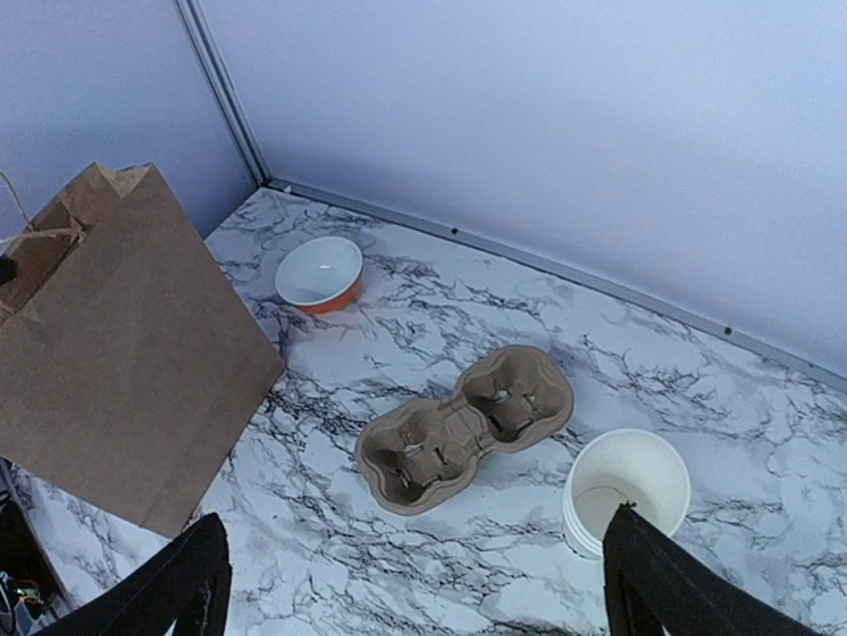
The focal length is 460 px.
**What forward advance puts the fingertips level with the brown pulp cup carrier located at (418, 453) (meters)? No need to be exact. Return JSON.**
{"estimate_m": 0.28}

